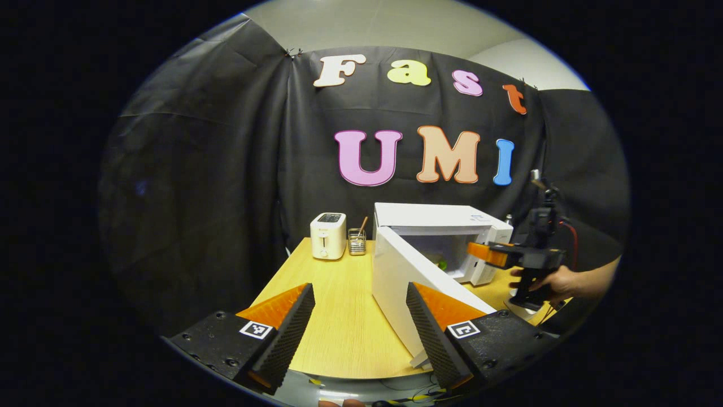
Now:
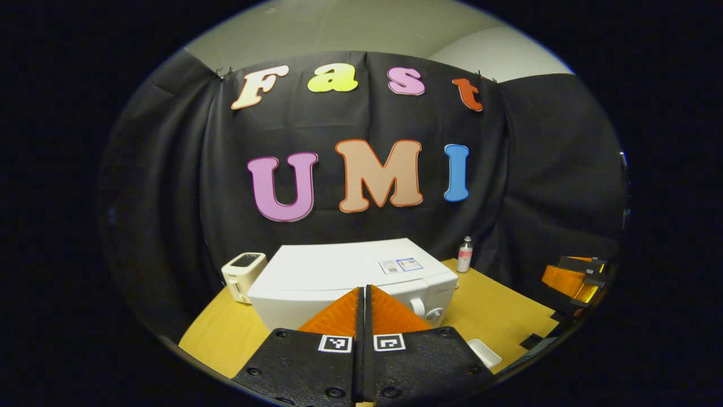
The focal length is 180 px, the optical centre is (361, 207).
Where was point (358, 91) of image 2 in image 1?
[431, 87]
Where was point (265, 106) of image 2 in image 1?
[348, 88]
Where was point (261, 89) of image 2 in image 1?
[342, 72]
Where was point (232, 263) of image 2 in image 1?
[319, 220]
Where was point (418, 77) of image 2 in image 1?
[476, 80]
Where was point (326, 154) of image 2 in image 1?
[407, 134]
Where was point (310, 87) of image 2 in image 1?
[390, 77]
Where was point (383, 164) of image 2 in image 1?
[451, 147]
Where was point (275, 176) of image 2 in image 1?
[362, 147]
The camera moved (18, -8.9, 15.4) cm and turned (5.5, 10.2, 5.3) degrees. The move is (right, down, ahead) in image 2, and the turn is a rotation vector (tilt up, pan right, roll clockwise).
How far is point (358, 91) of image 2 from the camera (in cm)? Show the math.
Same point in image 1: (431, 87)
Lens distortion: too large to triangulate
Depth ≈ 65.4 cm
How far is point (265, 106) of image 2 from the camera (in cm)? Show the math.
Same point in image 1: (348, 88)
Lens distortion: too large to triangulate
Depth ≈ 59.4 cm
